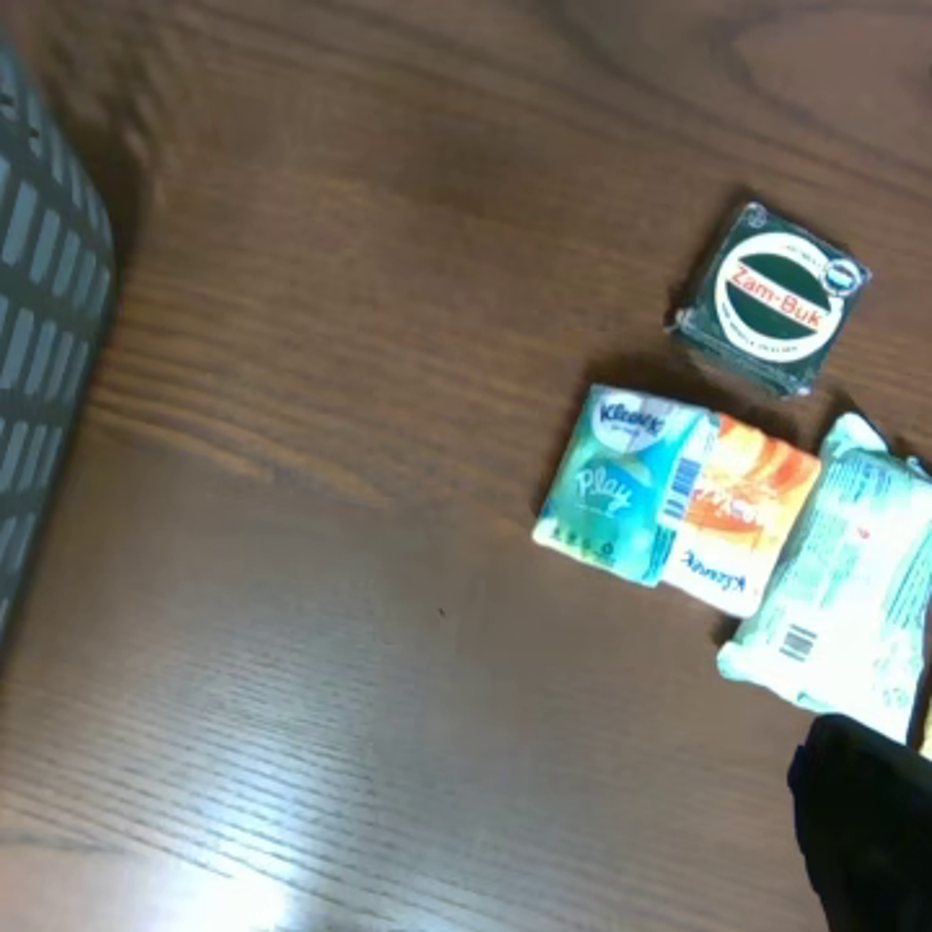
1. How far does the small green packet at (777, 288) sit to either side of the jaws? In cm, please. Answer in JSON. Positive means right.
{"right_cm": 17.1}
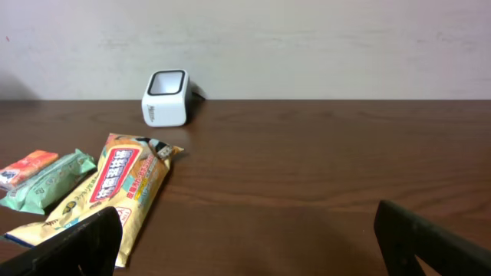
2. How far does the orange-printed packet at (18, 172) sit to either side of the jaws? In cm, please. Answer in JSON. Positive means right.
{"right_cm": -33.1}
